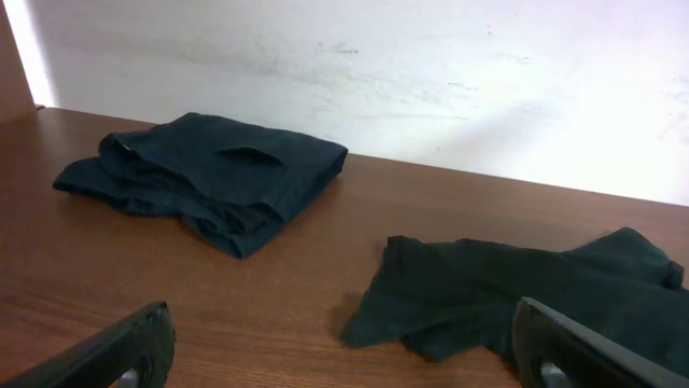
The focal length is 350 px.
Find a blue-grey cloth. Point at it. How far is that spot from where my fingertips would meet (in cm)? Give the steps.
Where the fingertips would meet: pixel (342, 318), depth ≈ 9.5 cm
Blue-grey cloth: pixel (219, 171), depth ≈ 42.8 cm
Forward = object depth - fingertip depth = 42.8 - 9.5 = 33.3 cm
Right of the fingertips ≈ -15.5 cm
Down from the fingertips ≈ -6.2 cm
Distance = √(forward² + right² + down²) = √(33.3² + (-15.5)² + (-6.2)²) = 37.3 cm
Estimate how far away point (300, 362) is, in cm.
26.5
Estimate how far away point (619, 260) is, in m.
0.41
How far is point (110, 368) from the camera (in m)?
0.07
